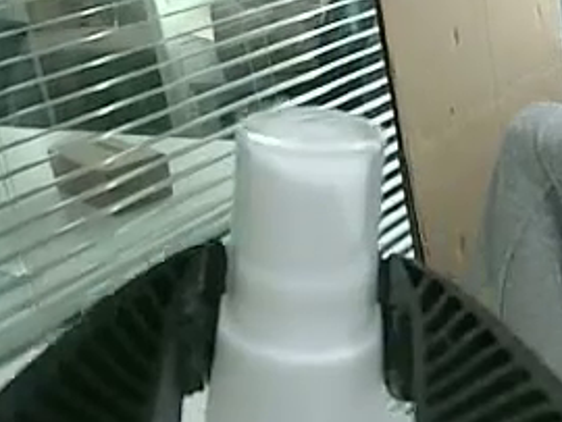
Prompt: Which of the spot at (103, 25) and the spot at (128, 346) is at the greater distance from the camera?
Options: the spot at (103, 25) | the spot at (128, 346)
Response: the spot at (103, 25)

Prompt: Give me the depth of the spot at (184, 55).
Options: 47.1 centimetres | 100.1 centimetres | 212.7 centimetres
Response: 100.1 centimetres

Prompt: Tell me if the spot at (471, 420) is nearer to the camera than 3.9 centimetres.
Options: Yes | No
Response: No

Prompt: Of the spot at (242, 53) and the spot at (5, 9), which sits deeper in the scene?
Options: the spot at (242, 53) | the spot at (5, 9)
Response: the spot at (242, 53)

Prompt: How long would a straight line from the spot at (471, 420) to the spot at (186, 140) be?
Options: 24.0 centimetres | 92.4 centimetres | 47.1 centimetres
Response: 92.4 centimetres

Prompt: Depth reading at the spot at (186, 140)?
Options: 47.2 centimetres | 100.8 centimetres | 22.1 centimetres
Response: 100.8 centimetres

